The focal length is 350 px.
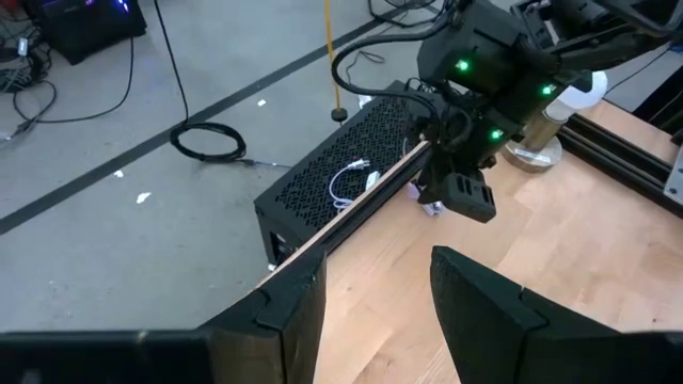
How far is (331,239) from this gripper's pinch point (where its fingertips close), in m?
0.31

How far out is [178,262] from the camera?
1240mm

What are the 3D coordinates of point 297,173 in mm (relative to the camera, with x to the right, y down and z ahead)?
(-112, -53, 823)

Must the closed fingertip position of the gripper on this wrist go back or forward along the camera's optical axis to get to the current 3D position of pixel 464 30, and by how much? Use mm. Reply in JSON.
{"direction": "forward", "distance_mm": 160}

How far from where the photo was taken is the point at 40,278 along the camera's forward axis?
3.830 ft

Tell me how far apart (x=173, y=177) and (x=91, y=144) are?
431 mm

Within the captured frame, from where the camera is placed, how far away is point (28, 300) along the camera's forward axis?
1.13 m

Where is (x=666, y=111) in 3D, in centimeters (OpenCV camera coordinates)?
(69.3, -18.1, 73.5)

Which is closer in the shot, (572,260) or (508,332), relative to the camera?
(508,332)

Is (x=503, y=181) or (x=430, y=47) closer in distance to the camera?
(x=430, y=47)

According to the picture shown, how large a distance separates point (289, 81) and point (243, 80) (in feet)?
0.80

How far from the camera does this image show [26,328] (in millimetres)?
1080

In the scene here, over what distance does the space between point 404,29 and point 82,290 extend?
2.22 m

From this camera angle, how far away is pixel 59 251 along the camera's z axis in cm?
122.9

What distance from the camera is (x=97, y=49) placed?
1870mm

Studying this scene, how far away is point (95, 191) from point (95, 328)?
56.6 cm

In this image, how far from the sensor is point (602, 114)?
615 mm

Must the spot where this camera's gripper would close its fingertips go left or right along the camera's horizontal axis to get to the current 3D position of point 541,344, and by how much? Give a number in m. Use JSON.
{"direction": "right", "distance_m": 0.022}

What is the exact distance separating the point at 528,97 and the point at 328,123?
1449 mm

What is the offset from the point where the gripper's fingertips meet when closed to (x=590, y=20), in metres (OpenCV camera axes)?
(0.172, -0.148, 0.143)

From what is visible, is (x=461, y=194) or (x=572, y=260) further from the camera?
(x=572, y=260)

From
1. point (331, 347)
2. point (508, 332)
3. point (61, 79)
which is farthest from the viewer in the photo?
point (61, 79)

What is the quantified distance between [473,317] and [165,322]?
1.27m

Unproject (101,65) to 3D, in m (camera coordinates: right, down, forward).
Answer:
(-1.282, -0.688, 1.806)

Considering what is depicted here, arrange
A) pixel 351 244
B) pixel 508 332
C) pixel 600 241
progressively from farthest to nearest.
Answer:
pixel 600 241
pixel 351 244
pixel 508 332

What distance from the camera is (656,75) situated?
184.8cm

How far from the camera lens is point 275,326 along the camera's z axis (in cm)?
5.9
